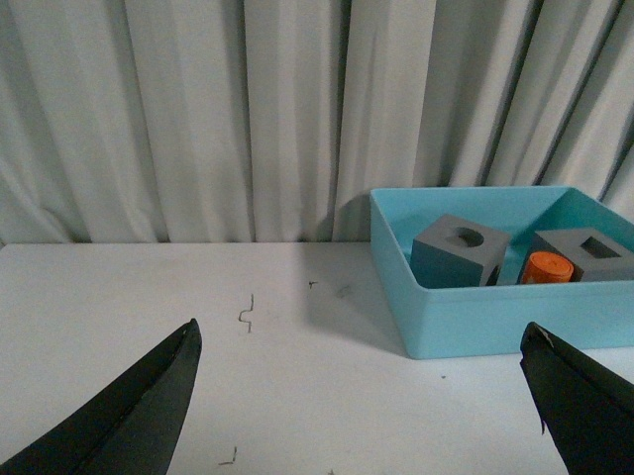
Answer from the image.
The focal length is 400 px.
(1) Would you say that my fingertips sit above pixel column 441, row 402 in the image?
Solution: yes
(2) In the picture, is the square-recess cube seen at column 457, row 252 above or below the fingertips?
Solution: above
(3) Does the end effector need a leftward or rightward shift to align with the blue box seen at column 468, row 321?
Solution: right
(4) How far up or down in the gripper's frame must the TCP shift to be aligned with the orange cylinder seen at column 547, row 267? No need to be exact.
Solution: down: 171 mm
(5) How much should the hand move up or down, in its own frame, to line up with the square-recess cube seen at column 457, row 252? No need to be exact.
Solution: down: 165 mm
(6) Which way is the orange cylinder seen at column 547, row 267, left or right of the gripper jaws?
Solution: right
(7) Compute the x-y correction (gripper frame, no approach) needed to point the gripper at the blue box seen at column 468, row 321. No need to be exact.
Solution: right: 143 mm, down: 195 mm
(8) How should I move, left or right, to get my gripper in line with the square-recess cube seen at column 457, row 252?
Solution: right
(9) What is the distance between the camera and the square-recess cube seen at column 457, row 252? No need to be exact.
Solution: 451 mm
